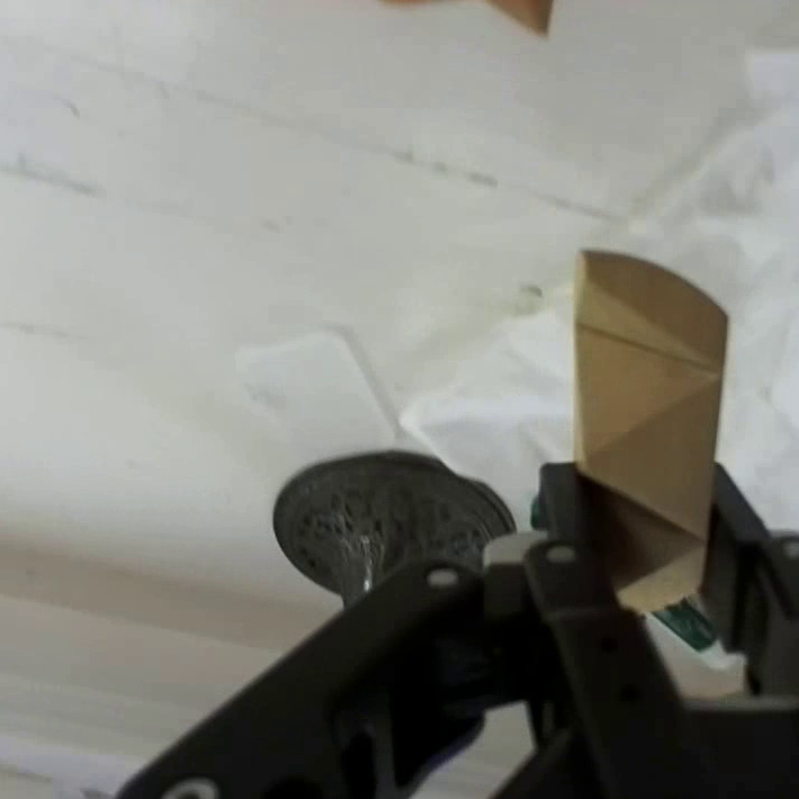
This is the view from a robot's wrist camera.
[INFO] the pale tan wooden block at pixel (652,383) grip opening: 2.6 cm.
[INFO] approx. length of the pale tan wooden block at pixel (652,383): 6.5 cm.
